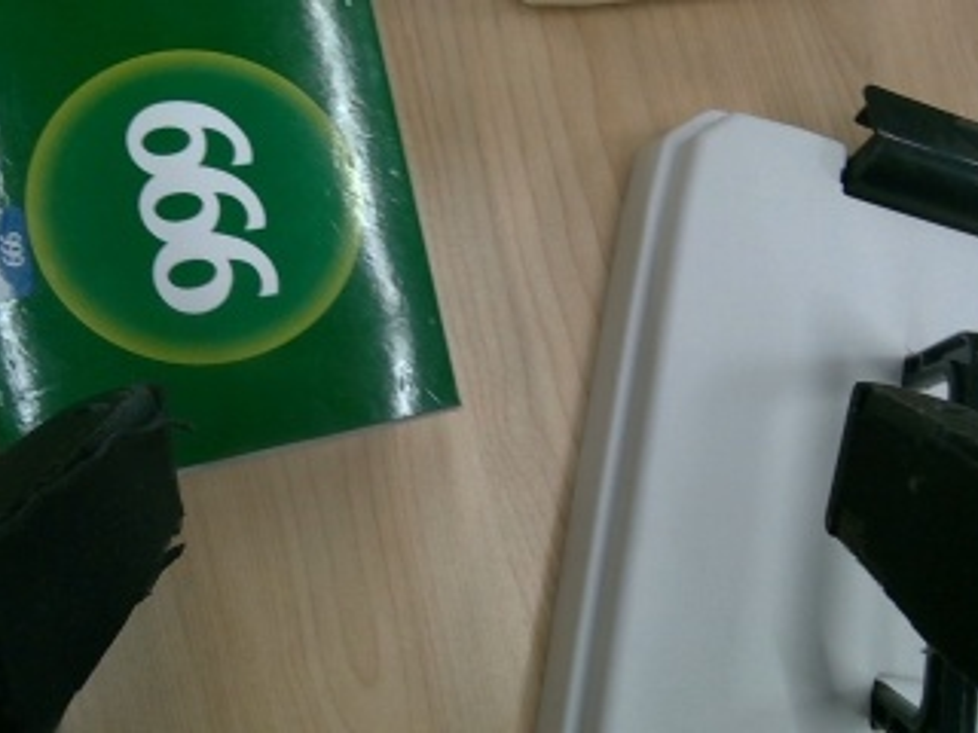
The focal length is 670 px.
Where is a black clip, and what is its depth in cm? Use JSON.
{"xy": [942, 169], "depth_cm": 19.8}
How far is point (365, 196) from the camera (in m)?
0.120
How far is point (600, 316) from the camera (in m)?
0.209
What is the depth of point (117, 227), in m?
0.110
